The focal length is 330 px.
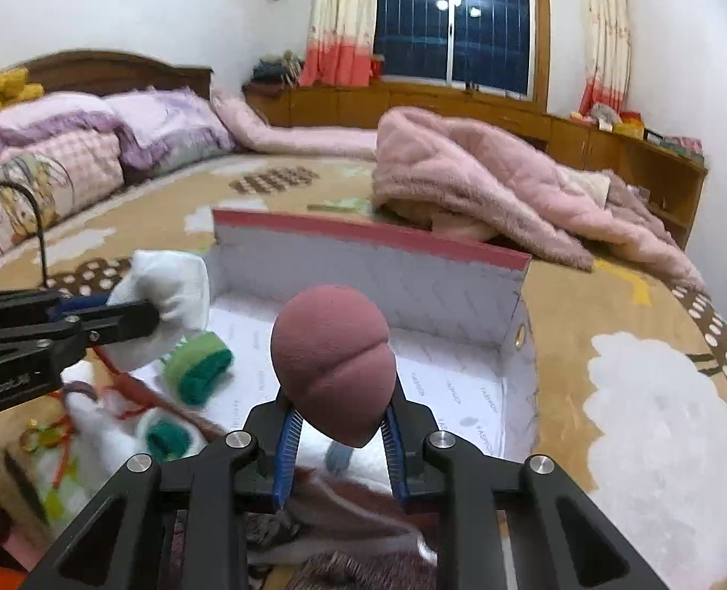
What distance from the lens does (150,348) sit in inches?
5.87

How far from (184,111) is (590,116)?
2551 mm

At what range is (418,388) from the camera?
229 millimetres

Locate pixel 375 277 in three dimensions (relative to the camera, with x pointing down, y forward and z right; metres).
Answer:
(-0.014, 0.268, 0.009)

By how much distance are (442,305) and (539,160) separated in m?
0.443

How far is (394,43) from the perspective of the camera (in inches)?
88.89

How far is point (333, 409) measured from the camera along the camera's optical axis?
8.8 centimetres

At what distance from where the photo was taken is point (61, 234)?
1.700 feet

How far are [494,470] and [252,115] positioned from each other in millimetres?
1453

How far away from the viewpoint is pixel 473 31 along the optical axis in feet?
6.669

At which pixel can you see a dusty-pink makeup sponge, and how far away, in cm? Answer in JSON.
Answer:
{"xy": [331, 361], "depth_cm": 8.7}

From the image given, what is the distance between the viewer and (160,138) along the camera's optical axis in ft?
2.715

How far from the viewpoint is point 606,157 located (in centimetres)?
161.0

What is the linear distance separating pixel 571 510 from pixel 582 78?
303.1 centimetres

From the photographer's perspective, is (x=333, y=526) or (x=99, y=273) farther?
(x=99, y=273)

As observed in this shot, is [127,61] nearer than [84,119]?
No

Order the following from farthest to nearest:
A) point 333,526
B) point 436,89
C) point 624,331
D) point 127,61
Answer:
point 436,89 > point 127,61 > point 624,331 > point 333,526

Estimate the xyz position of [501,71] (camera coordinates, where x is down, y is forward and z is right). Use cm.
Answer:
(-186.4, 214.8, 119.1)
